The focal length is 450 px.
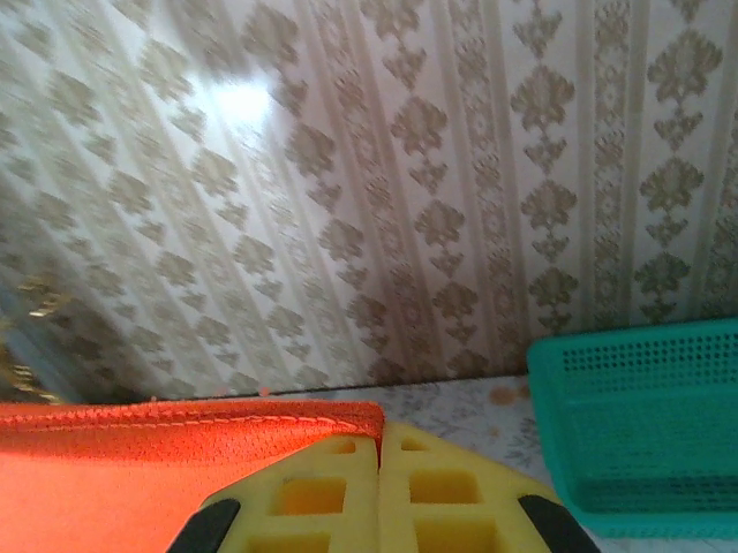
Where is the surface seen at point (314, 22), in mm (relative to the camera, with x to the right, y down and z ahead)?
(-63, -276, 486)

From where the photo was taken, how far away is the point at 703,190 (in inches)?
21.11

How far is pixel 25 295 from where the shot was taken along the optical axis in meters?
0.791

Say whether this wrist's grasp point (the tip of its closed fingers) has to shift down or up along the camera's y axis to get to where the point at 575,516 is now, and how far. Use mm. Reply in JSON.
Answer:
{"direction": "down", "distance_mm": 207}

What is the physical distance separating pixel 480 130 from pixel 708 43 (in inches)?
9.26

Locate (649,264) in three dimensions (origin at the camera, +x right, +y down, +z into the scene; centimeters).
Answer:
(37.6, -1.6, 60.4)

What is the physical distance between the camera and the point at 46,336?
0.847 meters

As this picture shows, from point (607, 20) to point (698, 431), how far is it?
0.514m

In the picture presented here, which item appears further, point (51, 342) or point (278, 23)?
point (51, 342)

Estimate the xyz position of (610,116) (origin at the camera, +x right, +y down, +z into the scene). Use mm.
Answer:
(268, -180, 503)

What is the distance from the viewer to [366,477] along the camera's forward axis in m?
0.069

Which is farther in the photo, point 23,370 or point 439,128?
point 23,370

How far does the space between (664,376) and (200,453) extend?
27.42 inches

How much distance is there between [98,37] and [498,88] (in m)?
0.469

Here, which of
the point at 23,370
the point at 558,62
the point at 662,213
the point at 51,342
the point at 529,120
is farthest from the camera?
the point at 51,342

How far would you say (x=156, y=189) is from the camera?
63.5cm

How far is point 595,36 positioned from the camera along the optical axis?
459 mm

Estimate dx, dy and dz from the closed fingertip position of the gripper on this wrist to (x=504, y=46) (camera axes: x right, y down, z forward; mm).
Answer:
(139, -280, 382)

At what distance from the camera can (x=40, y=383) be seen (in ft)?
2.787

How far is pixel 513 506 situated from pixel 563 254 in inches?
23.84

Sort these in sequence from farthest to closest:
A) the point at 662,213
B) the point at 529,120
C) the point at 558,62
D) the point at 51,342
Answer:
the point at 51,342 → the point at 662,213 → the point at 529,120 → the point at 558,62

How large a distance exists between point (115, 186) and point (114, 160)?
4.0 centimetres

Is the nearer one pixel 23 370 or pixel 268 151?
pixel 268 151

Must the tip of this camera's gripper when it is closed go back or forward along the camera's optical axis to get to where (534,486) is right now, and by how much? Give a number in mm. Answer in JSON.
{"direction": "back", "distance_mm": 27}

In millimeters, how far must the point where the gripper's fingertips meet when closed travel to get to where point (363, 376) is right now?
723

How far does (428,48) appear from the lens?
0.487 m

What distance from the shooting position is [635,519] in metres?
0.432
